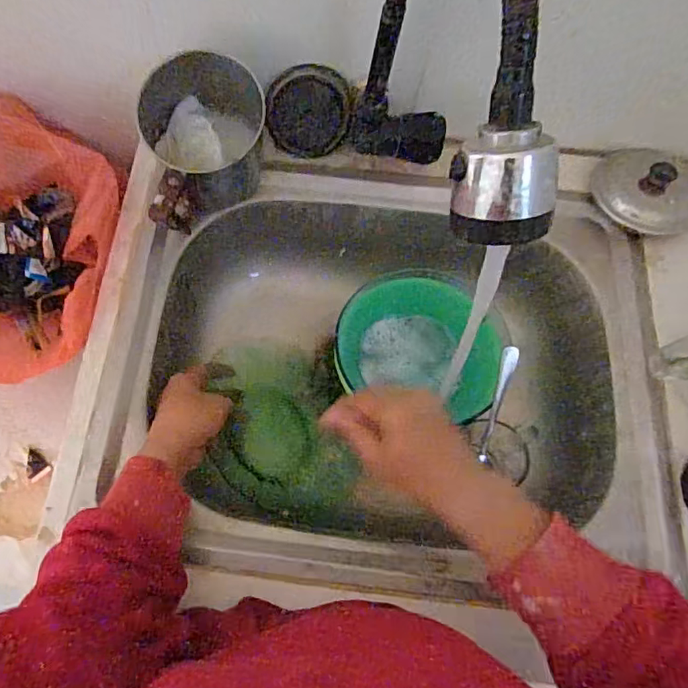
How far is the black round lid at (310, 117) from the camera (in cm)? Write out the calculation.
Edge pixels: (310, 63), (310, 158)
Real size ≈ 9.4 cm
Apparent size = 158 - 63 = 95 px
Focal length ≈ 530 px
Depth = focal length · real size / apparent size = 530 · 9.4 / 95 = 52.4 cm
